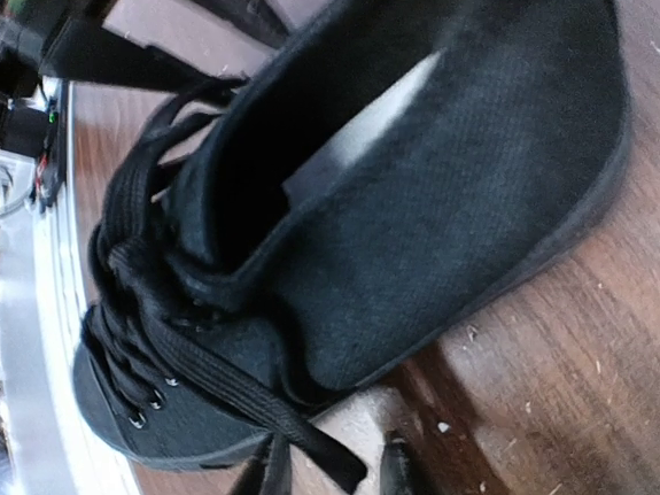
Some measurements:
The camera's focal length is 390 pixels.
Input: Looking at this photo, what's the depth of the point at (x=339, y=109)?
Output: 9.2 centimeters
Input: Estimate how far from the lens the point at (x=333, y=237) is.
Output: 7.4 centimeters
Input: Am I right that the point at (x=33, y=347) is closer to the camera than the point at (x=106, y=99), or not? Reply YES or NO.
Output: NO
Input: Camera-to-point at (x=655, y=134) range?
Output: 7.4 centimeters
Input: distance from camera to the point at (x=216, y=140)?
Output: 7.4 centimeters
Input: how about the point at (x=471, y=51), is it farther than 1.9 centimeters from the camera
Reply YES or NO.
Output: YES
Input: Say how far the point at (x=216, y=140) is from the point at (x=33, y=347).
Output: 43.2 centimeters
